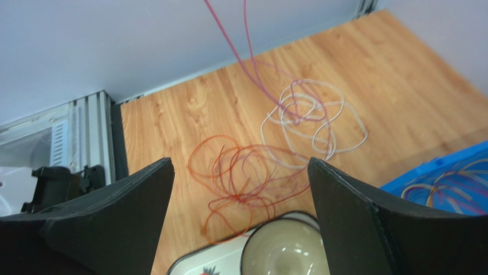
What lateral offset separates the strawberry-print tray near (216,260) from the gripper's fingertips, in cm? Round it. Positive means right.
-4
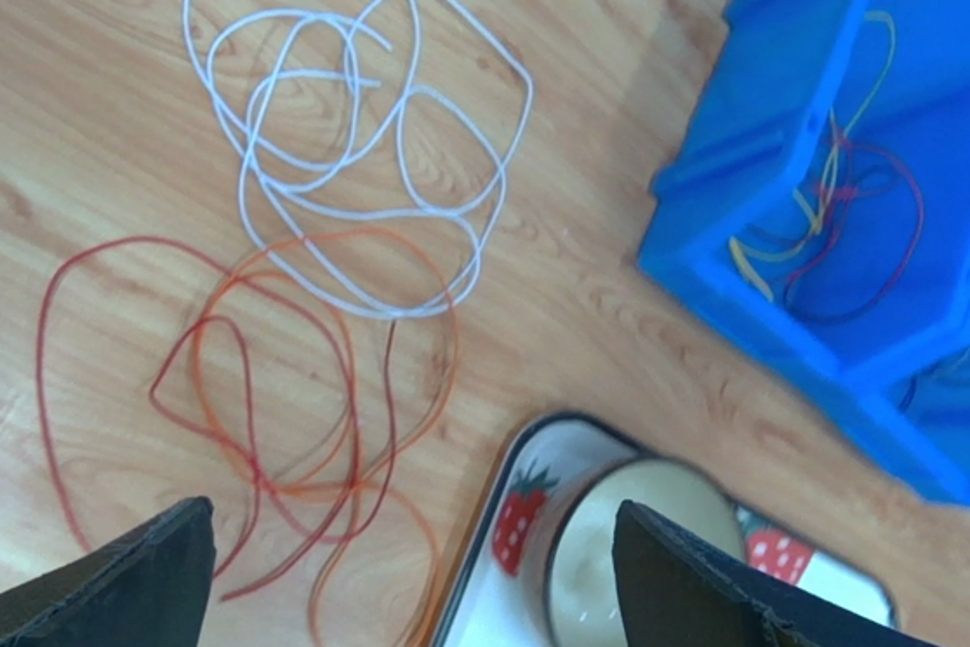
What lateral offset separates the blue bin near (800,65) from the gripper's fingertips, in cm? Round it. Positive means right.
20
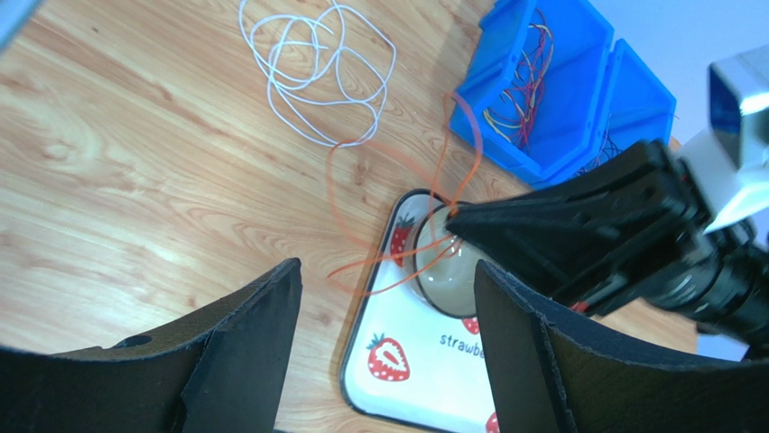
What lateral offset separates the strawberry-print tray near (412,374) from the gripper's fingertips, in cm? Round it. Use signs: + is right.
3
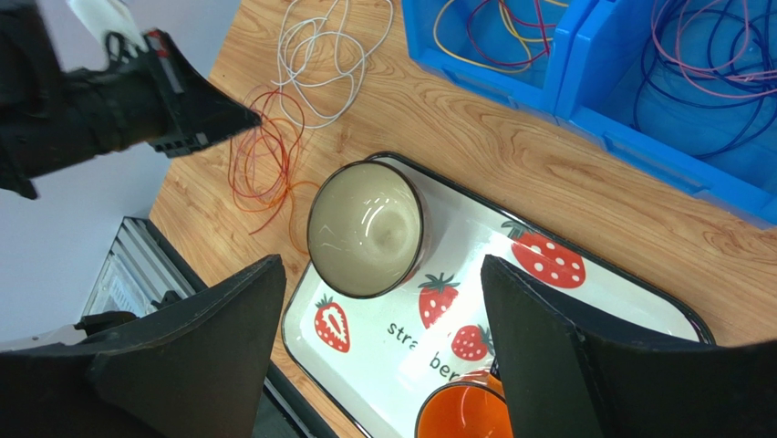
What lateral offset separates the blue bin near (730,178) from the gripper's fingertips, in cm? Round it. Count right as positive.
22
